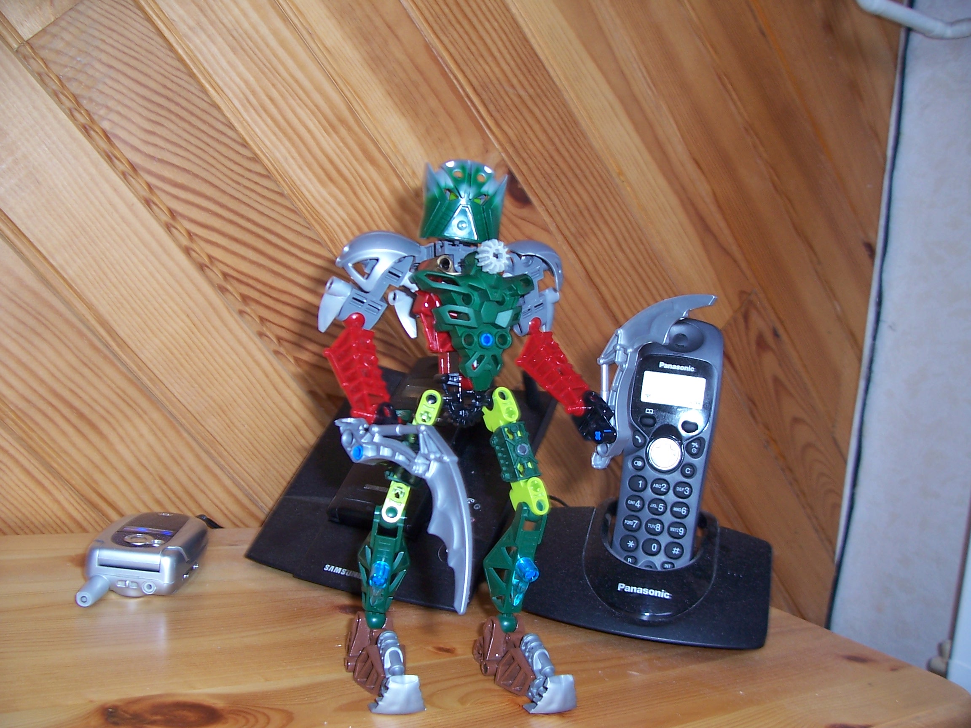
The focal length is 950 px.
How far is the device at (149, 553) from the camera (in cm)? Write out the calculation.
Edges: (85, 561), (207, 543)
Real span parallel to the image plane ≈ 6.4 cm
Apparent span = √((207 − 85)² + (561 − 543)²) = 123 px
Depth = focal length × real span ÷ apparent span = 950 × 6.4 ÷ 123 = 49.4 cm
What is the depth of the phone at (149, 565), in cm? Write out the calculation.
Edges: (85, 563), (206, 545)
Real span parallel to the image plane ≈ 6.3 cm
Apparent span = √((206 − 85)² + (563 − 545)²) = 122 px
Depth = focal length × real span ÷ apparent span = 950 × 6.3 ÷ 122 = 49.1 cm
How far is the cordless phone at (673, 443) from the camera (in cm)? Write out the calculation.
Edges: (676, 321), (638, 567)
Real span parallel to the image plane ≈ 13.6 cm
Apparent span = √((676 − 638)² + (567 − 321)²) = 249 px
Depth = focal length × real span ÷ apparent span = 950 × 13.6 ÷ 249 = 51.9 cm
